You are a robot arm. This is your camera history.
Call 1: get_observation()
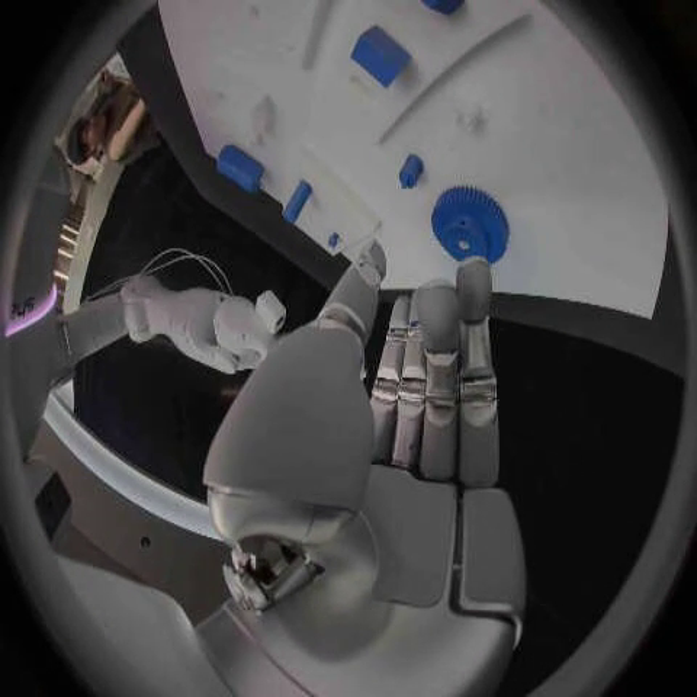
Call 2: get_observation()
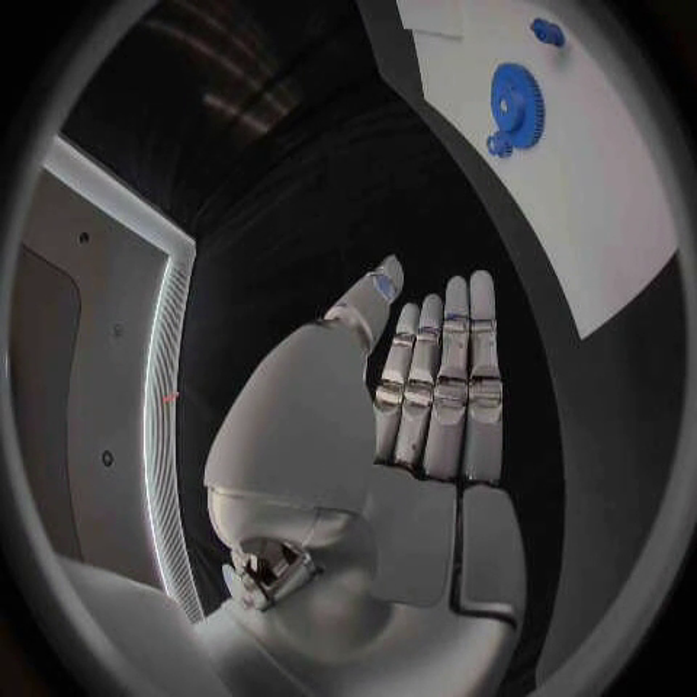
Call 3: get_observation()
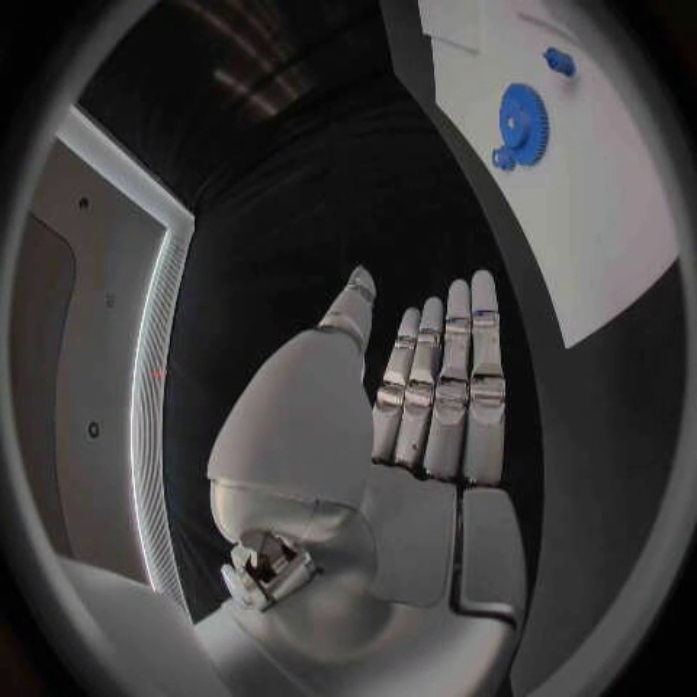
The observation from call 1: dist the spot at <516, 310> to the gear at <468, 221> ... 5.6 inches
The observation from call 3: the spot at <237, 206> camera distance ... 49.0 inches
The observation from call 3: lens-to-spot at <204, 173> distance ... 50.8 inches
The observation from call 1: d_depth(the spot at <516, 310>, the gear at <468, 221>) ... 2.9 inches
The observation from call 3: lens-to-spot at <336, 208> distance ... 33.8 inches
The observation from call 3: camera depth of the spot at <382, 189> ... 31.0 inches
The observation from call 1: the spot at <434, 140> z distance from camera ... 3.5 inches
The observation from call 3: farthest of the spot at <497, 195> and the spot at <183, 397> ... the spot at <183, 397>
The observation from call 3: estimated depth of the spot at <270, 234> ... 39.3 inches
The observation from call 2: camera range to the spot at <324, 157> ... 39.6 inches
